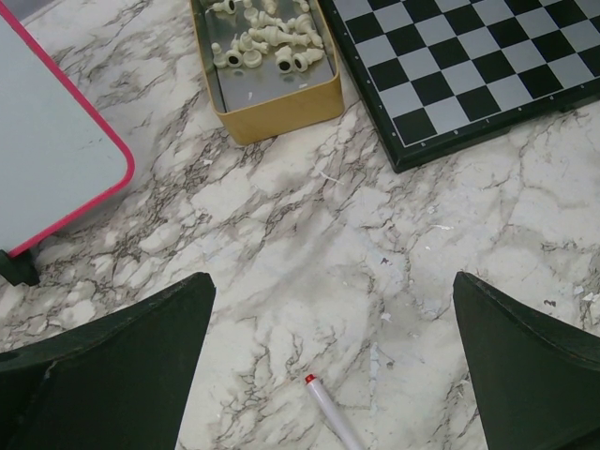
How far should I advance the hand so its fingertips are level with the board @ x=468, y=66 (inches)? about 11.2 in
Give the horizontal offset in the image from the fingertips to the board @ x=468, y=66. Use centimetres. right by 12.1 cm
